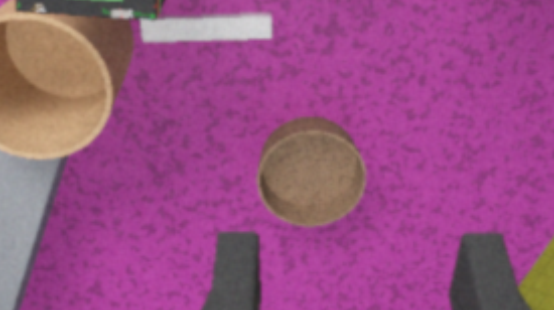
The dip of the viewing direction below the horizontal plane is 62 deg.
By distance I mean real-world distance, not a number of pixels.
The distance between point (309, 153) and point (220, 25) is 0.109 metres.
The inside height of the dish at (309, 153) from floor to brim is 0.021 metres.
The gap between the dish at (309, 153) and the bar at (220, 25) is 0.061 metres.
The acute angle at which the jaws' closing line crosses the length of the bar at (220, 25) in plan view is 1 deg.
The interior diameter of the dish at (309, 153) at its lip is 0.068 metres.
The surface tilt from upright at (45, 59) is 90 deg.
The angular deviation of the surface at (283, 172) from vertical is 90 deg.
